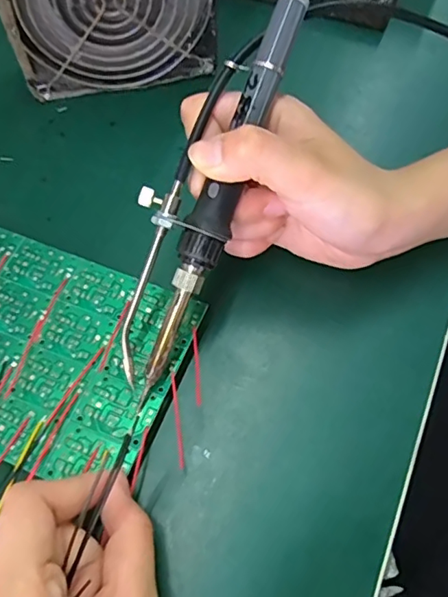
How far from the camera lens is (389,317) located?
27.8 cm

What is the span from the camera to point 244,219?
0.245 meters

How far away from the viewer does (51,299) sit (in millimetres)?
268

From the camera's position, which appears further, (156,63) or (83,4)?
(156,63)

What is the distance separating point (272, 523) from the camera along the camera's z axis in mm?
233

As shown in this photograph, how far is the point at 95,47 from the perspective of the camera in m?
0.322

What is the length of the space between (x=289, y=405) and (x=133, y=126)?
7.77 inches

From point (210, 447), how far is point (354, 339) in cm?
9.0

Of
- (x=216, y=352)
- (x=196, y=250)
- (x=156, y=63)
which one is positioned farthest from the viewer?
(x=156, y=63)

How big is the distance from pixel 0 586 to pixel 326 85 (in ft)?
1.500

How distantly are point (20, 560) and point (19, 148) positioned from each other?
0.246 m

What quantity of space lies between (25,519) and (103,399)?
7.3 cm

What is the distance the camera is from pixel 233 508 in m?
0.235

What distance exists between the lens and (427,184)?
251 millimetres

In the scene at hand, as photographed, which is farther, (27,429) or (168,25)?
(168,25)

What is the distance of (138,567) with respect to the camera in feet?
0.634

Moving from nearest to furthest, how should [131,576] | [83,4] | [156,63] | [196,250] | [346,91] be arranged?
[131,576] < [196,250] < [83,4] < [156,63] < [346,91]

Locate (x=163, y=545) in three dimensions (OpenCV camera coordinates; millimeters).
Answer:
(-26, 106, 230)

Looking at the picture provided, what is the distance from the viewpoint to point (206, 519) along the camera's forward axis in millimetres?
233

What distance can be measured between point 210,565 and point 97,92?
0.933 ft

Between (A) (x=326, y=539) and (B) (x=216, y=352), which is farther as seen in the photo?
(B) (x=216, y=352)

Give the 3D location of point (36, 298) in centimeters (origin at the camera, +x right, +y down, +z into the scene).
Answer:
(-9.4, 0.0, 26.8)

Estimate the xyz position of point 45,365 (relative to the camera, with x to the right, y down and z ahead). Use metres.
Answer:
(-0.084, 0.032, 0.252)
